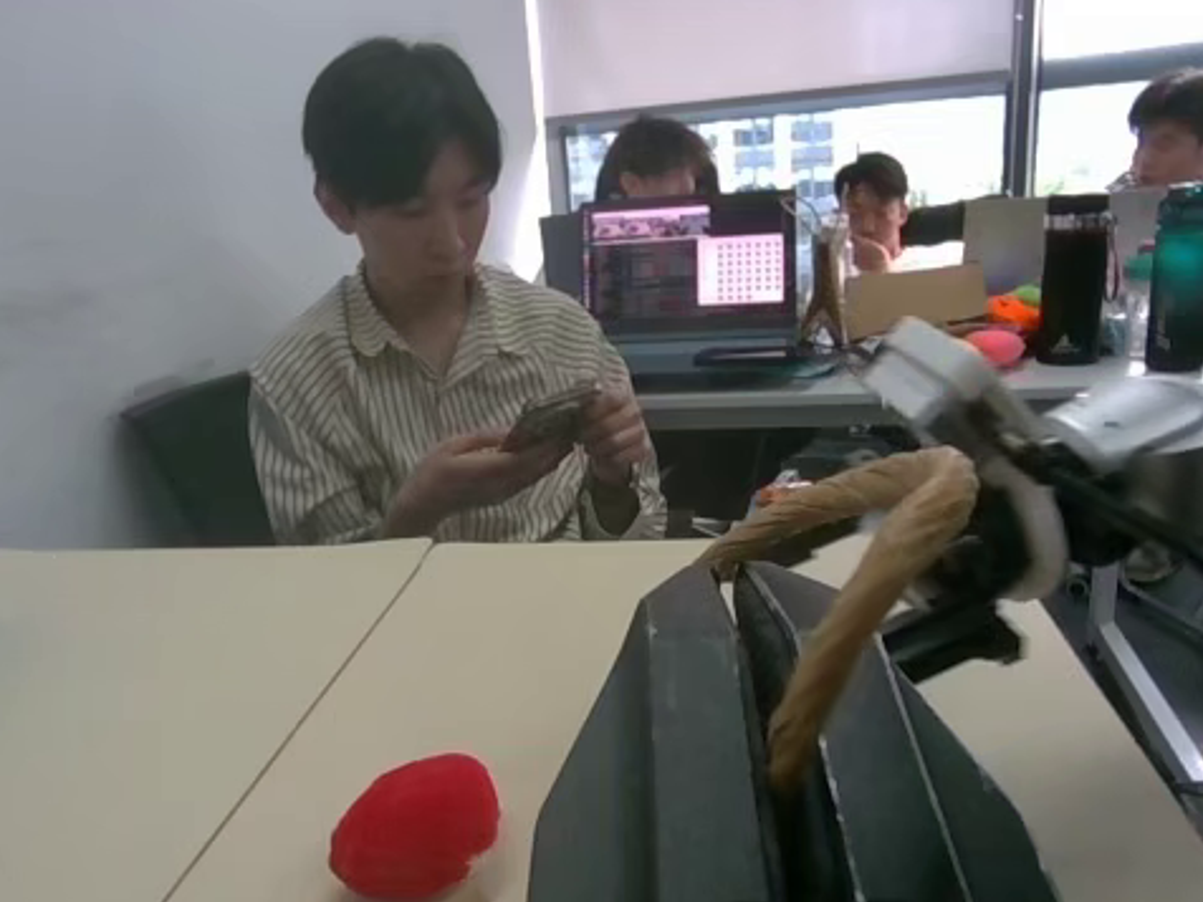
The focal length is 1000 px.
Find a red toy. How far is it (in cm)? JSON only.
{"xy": [413, 827], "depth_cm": 41.2}
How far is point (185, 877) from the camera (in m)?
0.459
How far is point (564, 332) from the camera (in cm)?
120.9
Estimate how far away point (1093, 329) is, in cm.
121.8
